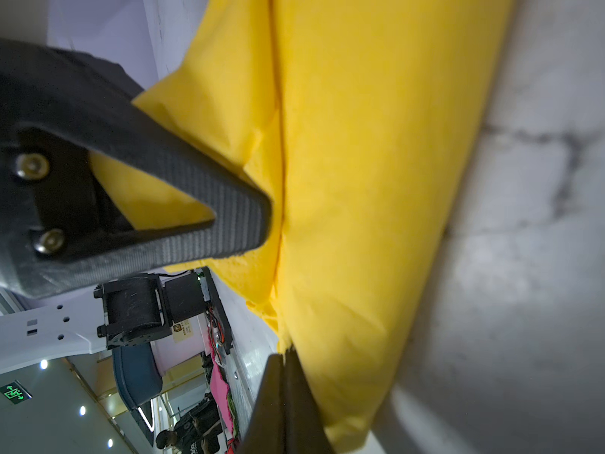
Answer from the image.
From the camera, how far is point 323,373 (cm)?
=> 7.4 centimetres
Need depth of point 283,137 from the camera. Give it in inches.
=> 2.4 inches
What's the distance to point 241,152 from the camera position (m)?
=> 0.064 metres
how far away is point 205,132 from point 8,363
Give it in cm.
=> 37.8 centimetres
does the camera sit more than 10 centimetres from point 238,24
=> no
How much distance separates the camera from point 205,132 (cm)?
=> 6.5 centimetres
